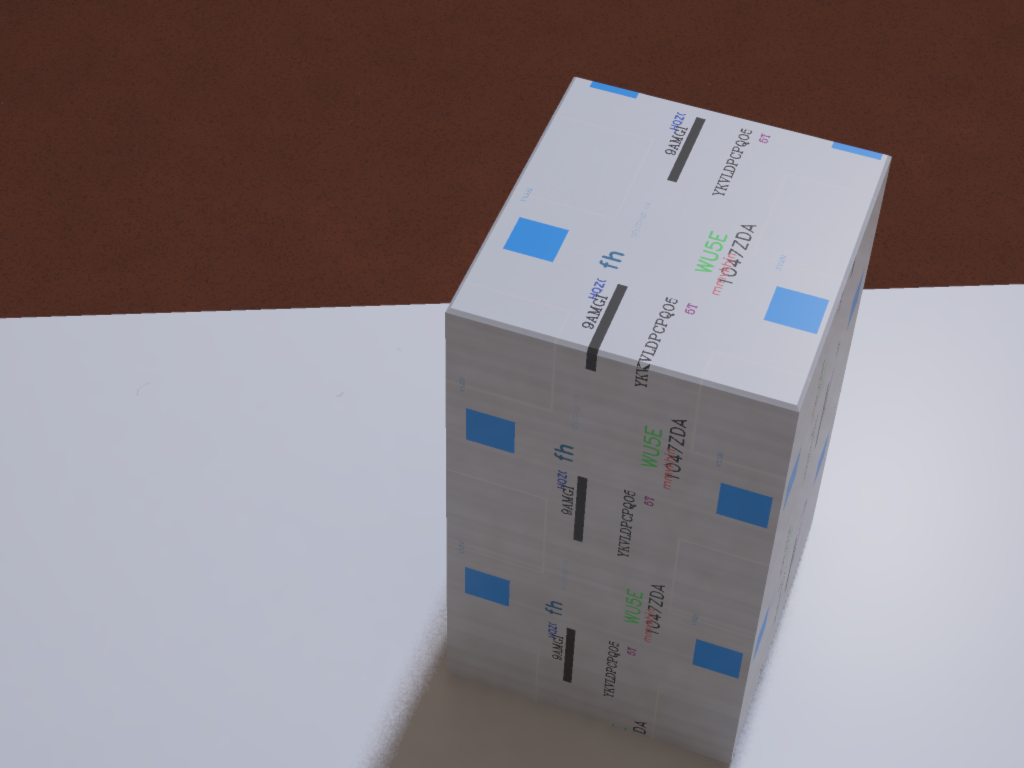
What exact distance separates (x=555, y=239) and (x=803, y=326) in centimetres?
5.1

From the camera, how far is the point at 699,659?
419 mm

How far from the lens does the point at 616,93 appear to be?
1.350ft

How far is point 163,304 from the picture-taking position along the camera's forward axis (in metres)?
1.435

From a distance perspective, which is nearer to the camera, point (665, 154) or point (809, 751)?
point (665, 154)

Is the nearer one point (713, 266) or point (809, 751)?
point (713, 266)

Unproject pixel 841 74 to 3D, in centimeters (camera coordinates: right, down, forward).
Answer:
(27.0, -25.4, 162.6)

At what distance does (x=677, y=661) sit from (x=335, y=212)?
1110mm

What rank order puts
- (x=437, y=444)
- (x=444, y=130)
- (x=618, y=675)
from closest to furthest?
(x=618, y=675) < (x=437, y=444) < (x=444, y=130)

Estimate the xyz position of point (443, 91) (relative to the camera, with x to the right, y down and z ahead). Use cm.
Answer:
(-5.5, -23.6, 160.1)

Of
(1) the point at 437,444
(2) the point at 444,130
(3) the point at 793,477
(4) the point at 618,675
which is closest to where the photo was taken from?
(3) the point at 793,477

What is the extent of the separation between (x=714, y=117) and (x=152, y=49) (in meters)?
1.286

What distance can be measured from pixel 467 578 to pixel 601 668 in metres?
0.036

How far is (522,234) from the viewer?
0.383 meters

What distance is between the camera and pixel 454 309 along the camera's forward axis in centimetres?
36.9

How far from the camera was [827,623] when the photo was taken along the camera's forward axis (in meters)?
0.471

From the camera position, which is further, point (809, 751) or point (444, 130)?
point (444, 130)

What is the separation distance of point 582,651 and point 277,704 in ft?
0.240

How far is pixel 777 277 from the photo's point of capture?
376 millimetres

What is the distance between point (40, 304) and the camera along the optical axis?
1.432 m

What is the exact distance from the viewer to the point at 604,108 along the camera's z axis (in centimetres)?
40.8

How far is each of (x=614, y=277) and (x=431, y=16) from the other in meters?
1.325

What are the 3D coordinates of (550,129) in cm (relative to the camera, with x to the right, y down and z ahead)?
(0.8, -5.2, 40.3)
